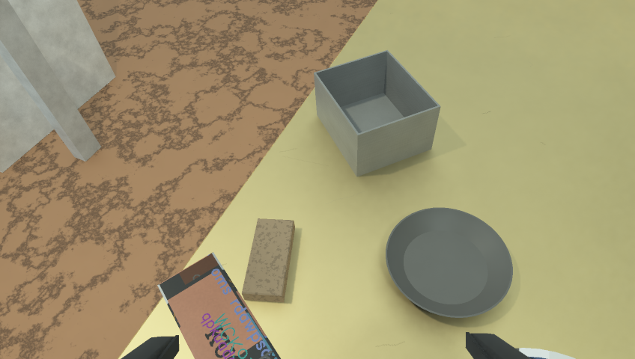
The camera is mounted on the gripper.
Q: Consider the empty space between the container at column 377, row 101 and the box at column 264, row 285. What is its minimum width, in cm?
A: 7.5
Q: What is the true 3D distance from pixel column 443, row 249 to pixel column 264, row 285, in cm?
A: 14.0
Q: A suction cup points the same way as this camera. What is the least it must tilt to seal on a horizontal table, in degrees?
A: 39
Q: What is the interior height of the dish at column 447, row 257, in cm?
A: 1.2
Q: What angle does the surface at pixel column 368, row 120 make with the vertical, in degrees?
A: 90
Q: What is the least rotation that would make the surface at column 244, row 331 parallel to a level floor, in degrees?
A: 0
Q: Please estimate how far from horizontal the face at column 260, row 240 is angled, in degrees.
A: 0
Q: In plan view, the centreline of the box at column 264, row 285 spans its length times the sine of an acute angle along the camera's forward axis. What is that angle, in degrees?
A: 85
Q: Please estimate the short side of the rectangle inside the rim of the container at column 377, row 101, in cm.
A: 7.5
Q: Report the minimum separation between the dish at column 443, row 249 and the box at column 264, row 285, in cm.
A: 7.3
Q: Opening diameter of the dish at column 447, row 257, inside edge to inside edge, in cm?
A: 8.8
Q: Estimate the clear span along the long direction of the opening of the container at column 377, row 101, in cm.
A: 8.8
